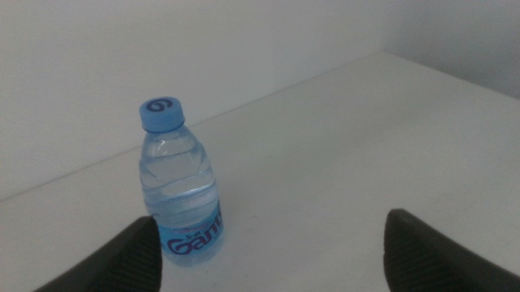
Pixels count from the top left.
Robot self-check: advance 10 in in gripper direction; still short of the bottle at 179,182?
No.
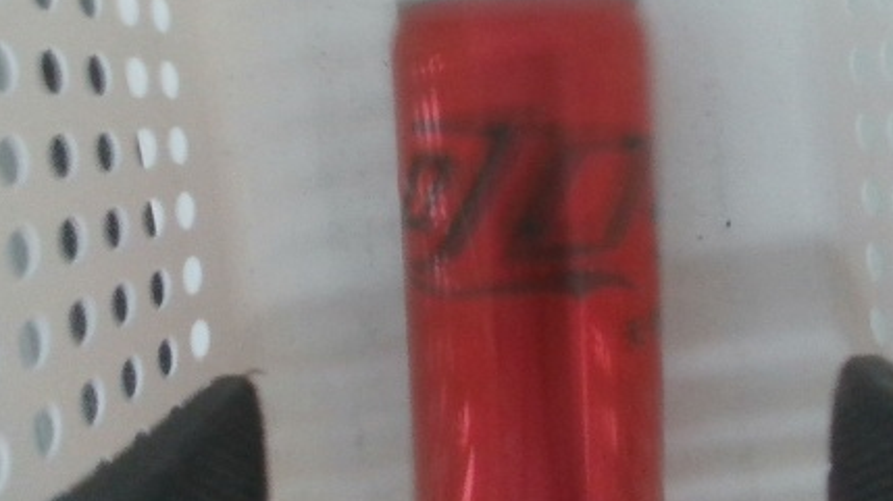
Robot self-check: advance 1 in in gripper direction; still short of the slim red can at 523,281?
Yes.
